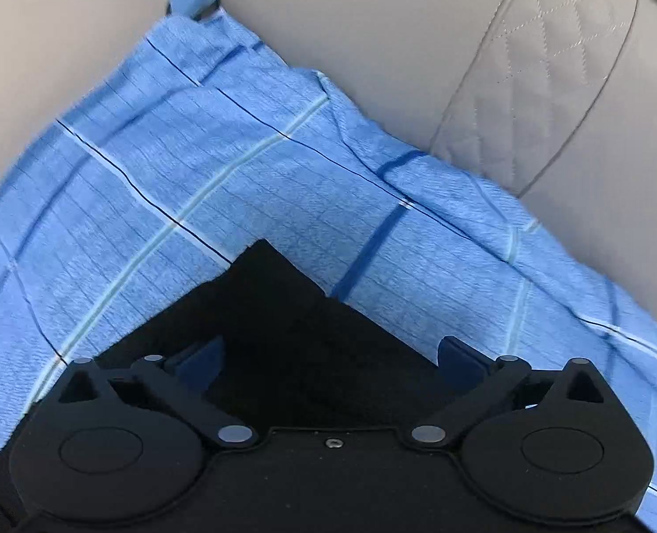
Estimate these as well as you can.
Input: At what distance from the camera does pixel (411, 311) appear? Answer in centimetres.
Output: Roughly 17.1 cm.
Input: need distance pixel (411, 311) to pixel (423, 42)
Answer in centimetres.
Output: Roughly 17.5 cm.
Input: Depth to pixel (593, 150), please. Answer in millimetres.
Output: Roughly 153 mm.
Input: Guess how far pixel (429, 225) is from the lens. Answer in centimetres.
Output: Roughly 20.3 cm.
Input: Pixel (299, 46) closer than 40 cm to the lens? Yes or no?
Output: Yes.
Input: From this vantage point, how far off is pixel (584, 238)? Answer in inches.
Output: Roughly 7.4 in.
